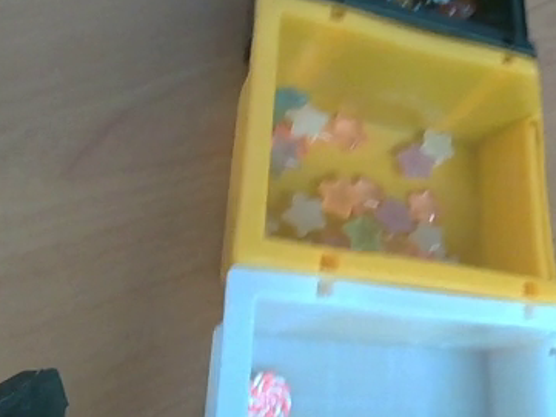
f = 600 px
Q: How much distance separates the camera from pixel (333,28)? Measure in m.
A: 0.257 meters.
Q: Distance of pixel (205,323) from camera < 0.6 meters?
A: Yes.
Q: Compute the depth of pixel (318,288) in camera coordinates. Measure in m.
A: 0.214 meters.
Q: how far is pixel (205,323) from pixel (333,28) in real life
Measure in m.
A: 0.143 meters.
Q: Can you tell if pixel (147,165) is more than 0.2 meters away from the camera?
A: Yes.
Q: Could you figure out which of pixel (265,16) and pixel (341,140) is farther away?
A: Pixel (341,140).
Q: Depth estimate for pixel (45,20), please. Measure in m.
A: 0.301 meters.
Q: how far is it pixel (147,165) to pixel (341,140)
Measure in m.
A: 0.100 meters.
